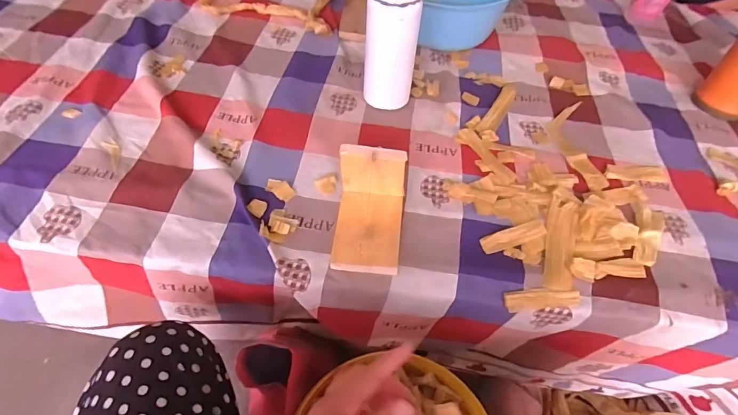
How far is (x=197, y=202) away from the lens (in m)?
0.506

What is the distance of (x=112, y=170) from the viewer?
518 millimetres

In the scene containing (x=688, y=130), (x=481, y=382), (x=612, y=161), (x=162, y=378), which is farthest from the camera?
(x=481, y=382)

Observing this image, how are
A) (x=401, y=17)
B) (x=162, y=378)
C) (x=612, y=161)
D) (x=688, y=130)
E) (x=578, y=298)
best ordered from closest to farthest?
(x=162, y=378) → (x=578, y=298) → (x=401, y=17) → (x=612, y=161) → (x=688, y=130)

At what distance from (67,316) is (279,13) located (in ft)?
1.947

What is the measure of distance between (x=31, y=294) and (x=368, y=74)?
0.523 meters

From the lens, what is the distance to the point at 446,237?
500 mm

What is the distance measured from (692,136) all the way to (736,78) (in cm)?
11.1

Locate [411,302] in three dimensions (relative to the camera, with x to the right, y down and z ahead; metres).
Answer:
(0.049, 0.109, 0.471)

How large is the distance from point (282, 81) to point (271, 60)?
59mm

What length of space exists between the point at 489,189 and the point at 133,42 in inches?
24.01

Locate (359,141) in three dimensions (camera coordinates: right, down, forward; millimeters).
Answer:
(-14, -96, 586)

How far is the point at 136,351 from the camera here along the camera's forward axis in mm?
372

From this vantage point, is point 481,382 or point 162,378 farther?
point 481,382

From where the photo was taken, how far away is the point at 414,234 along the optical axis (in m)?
0.505

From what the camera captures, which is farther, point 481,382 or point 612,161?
point 481,382

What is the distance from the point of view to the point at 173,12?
0.722 metres

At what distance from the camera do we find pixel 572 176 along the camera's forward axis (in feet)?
1.805

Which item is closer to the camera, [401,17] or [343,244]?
[343,244]

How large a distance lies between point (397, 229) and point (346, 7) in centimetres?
49.4

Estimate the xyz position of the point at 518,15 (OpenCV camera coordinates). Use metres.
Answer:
(0.294, -0.378, 0.801)

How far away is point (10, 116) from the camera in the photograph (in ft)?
1.777

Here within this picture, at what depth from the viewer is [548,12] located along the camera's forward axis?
2.663 feet
